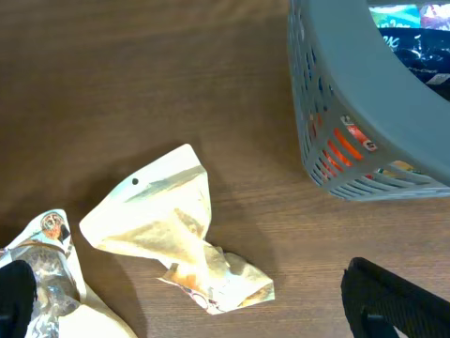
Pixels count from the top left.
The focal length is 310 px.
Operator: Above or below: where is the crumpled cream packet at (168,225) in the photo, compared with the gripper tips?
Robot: above
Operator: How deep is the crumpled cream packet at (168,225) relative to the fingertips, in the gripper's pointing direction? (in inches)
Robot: roughly 7.6 inches
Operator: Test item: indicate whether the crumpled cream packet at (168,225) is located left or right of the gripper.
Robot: left
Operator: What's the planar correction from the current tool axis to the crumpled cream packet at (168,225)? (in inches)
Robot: 1.2 inches left; 4.9 inches down
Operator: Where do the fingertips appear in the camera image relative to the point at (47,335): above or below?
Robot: above
